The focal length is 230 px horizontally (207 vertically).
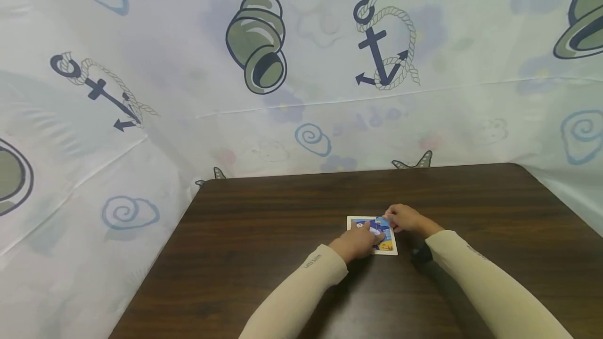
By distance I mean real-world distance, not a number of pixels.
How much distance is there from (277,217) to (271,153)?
227 mm

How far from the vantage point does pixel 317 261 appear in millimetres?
367

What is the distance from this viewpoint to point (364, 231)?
0.468m

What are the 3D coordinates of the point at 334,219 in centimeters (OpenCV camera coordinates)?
(6.7, 14.3, 59.1)

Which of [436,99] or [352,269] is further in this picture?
[436,99]

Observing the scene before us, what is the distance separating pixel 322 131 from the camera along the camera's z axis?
64.1 centimetres

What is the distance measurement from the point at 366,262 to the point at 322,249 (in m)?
0.169

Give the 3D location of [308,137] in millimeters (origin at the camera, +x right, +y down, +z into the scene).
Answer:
(1, -105, 667)

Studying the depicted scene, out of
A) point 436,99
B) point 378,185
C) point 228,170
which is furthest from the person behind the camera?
point 228,170

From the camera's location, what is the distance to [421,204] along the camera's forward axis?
606mm

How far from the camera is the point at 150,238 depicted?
1.883 feet

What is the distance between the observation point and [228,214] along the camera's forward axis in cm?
65.0

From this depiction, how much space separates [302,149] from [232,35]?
358 mm

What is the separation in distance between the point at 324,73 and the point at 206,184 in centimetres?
56.3

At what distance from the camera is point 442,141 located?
0.655 m

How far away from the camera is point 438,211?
580 mm

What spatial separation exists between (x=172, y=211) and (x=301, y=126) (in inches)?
17.75

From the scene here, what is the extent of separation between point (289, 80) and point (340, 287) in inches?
20.77

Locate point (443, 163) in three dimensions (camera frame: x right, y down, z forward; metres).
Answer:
(0.425, -0.024, 0.714)

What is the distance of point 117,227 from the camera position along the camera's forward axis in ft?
1.649

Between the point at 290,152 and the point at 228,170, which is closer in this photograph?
the point at 290,152

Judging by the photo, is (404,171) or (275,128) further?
(404,171)

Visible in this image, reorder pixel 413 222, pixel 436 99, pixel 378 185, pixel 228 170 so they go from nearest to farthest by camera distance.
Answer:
pixel 413 222
pixel 436 99
pixel 378 185
pixel 228 170
